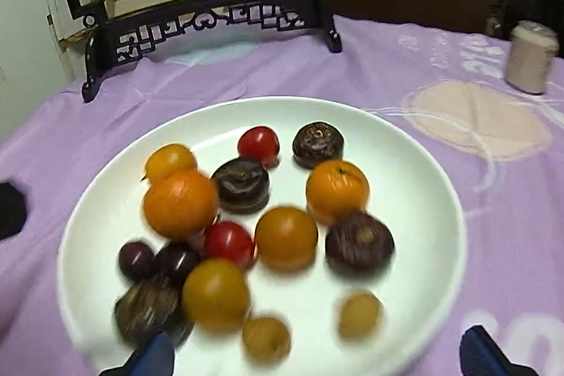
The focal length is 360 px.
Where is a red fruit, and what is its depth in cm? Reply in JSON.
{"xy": [258, 144], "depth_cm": 25.6}
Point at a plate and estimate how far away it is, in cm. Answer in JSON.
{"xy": [325, 374], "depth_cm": 16.3}
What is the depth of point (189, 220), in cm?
18.2
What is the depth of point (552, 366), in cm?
16.5
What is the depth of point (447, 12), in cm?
93.0
